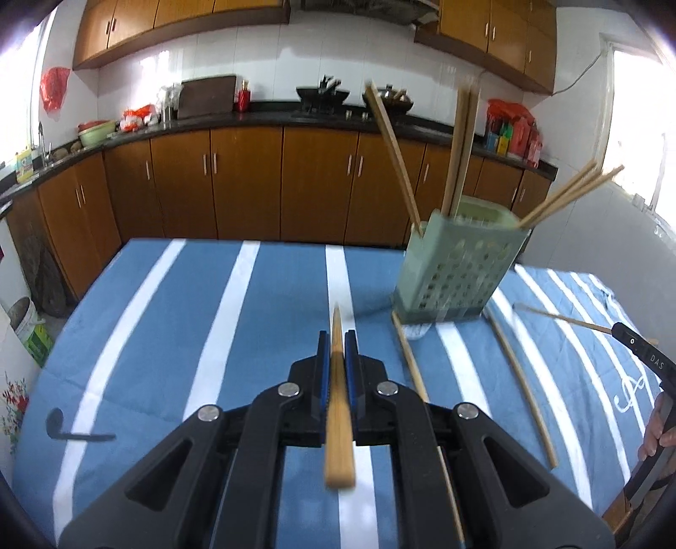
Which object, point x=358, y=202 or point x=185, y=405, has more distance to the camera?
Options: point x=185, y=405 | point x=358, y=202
point x=358, y=202
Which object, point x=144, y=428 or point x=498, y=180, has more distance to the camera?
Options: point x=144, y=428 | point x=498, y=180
point x=498, y=180
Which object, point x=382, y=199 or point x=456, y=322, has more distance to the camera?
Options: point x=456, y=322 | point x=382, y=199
point x=382, y=199
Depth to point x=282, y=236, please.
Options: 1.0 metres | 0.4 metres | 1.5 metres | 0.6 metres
1.5 metres
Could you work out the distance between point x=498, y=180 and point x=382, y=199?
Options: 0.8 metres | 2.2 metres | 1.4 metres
0.8 metres
